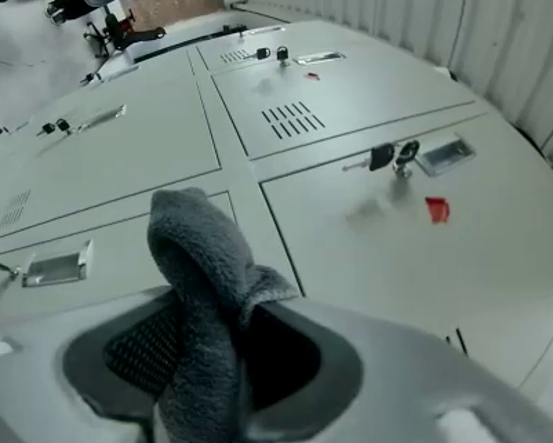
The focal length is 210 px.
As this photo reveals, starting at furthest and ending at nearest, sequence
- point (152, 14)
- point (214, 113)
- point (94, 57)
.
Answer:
point (152, 14) > point (94, 57) > point (214, 113)

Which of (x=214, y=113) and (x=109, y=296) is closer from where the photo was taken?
(x=109, y=296)

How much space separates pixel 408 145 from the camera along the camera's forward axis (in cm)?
17.8

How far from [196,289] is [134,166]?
0.669ft

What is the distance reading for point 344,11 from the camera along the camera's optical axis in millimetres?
1496

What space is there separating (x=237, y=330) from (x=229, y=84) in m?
0.357

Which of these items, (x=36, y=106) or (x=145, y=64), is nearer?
(x=145, y=64)

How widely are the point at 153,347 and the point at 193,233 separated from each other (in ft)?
0.163

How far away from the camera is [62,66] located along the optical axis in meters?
1.076

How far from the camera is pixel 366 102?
0.860 feet

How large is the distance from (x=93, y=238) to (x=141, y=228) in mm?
59

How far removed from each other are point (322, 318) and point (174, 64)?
0.588 m

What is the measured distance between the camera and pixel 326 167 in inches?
8.04

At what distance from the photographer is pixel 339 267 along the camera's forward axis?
15.8 cm

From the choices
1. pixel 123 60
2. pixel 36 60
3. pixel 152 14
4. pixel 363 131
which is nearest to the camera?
pixel 363 131

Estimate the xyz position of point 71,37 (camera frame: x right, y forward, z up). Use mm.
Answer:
(-2445, 1126, 2274)

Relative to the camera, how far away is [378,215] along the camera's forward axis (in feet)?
0.586

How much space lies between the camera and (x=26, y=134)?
281mm

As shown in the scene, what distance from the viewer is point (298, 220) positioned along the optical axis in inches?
6.95

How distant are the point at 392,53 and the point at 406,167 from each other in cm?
37.9

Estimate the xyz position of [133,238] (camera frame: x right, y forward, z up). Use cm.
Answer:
(-12.9, 16.3, -2.0)

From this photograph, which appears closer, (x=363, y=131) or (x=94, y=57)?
(x=363, y=131)

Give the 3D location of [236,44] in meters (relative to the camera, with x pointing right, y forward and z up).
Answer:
(-0.079, 0.425, 0.462)
